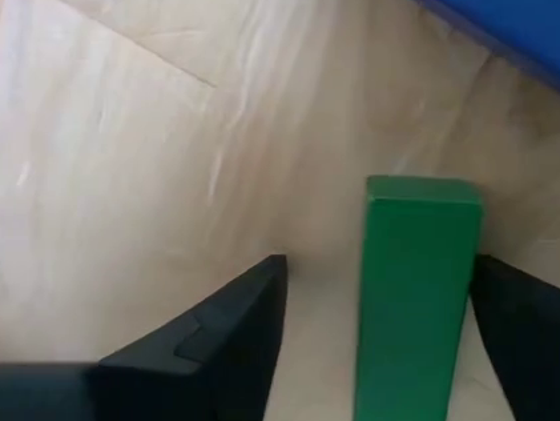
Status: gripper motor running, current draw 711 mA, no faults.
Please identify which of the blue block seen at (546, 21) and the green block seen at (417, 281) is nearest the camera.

the blue block

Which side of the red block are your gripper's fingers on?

The block isn't red but green, and there is a finger on each side of it.

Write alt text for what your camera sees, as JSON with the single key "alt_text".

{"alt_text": "A green block between black gripper fingers above a pale wooden surface, with part of a blue object in the top right corner."}

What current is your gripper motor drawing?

My gripper motor is drawing 711 mA.

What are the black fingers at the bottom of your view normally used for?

They are normally used for gripping and holding objects.

